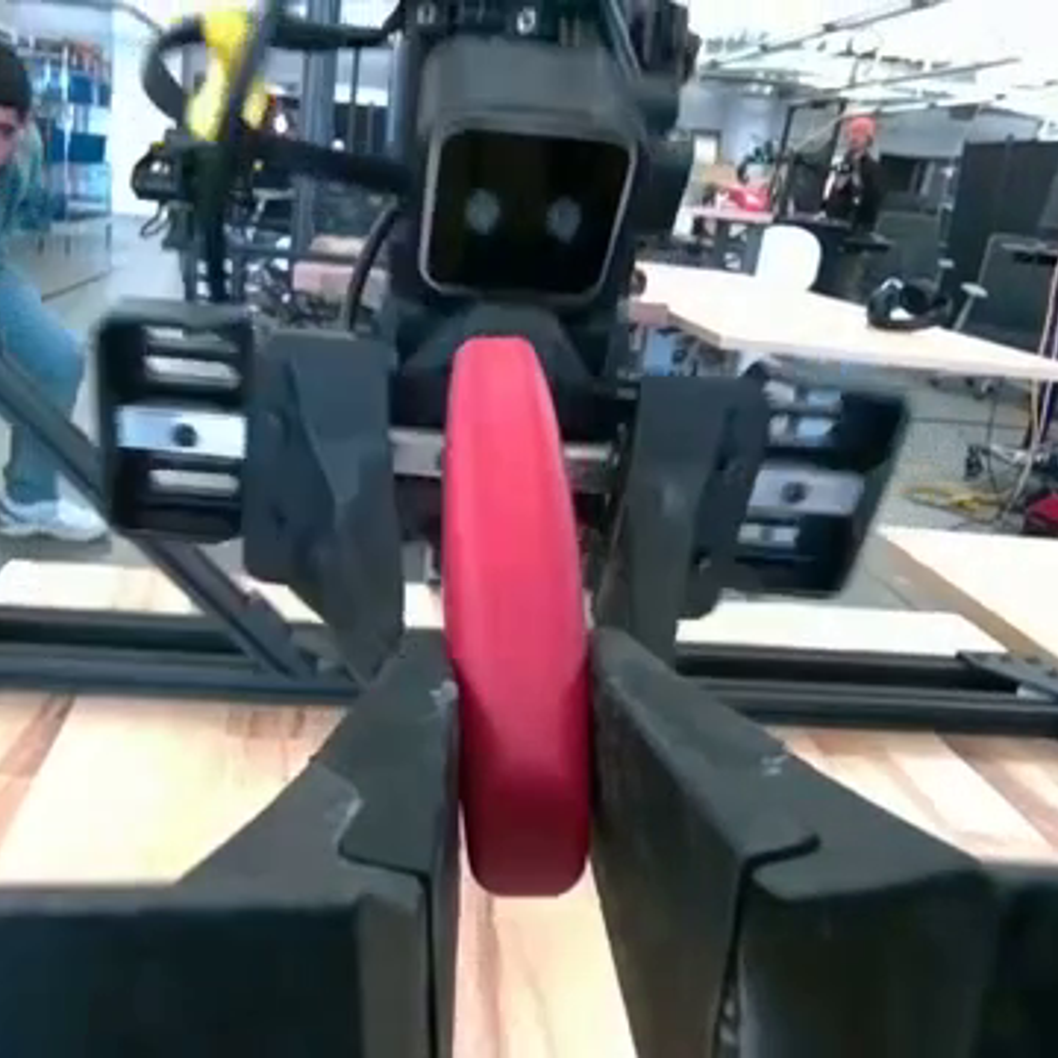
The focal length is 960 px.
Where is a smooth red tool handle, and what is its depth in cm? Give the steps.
Position in the image: (512, 548)
Endpoints: (444, 621), (582, 613)
Apparent span = √((582 - 444)² + (621 - 613)²) = 138 px
Actual span ≈ 1.4 cm
Depth = focal length · actual span / apparent span = 960 · 1.4 / 138 = 9.7 cm
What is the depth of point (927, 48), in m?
4.668
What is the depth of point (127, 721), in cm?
53.7
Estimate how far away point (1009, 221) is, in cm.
415.3
